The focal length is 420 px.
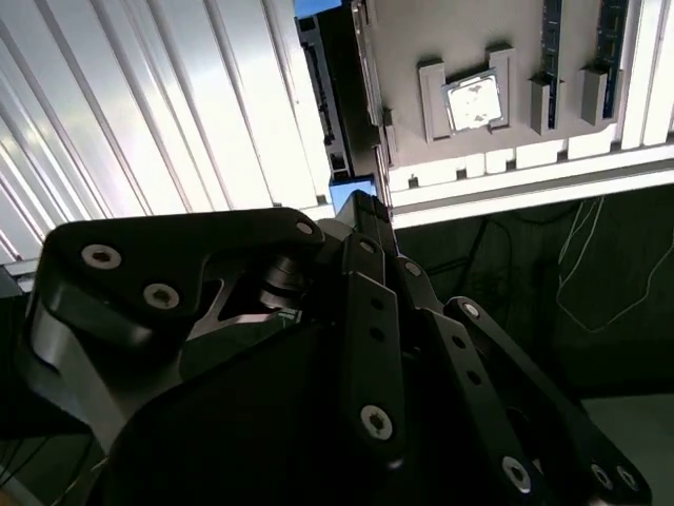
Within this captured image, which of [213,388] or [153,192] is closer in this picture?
[213,388]

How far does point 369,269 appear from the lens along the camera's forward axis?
0.368 ft

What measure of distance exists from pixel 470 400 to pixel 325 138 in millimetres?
129

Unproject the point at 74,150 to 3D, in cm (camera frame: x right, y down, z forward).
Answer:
(-22.4, -8.6, 35.3)

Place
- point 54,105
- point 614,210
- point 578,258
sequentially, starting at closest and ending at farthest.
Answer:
point 54,105
point 614,210
point 578,258

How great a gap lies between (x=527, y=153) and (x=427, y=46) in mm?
119

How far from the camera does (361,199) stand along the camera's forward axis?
15.7 cm

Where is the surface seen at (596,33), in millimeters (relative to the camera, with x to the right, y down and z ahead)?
(176, -147, 278)

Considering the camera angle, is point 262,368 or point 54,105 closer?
point 262,368

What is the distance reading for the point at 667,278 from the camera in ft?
4.549

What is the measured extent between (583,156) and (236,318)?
13.09 inches

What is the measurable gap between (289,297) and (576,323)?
166.5 cm

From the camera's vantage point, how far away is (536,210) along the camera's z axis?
4.156 feet

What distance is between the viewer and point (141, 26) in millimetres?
299

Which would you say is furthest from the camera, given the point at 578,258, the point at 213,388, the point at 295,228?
the point at 578,258

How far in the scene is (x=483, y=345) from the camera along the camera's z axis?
0.365 ft

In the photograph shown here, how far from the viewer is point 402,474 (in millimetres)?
67

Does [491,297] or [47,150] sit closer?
[47,150]

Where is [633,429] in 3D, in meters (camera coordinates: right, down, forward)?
(1.129, 0.676, 1.560)

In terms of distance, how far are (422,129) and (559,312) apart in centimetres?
140.5

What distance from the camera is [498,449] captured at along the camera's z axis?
0.070 m

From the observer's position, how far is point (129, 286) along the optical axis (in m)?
0.070

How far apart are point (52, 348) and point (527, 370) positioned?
0.343 ft
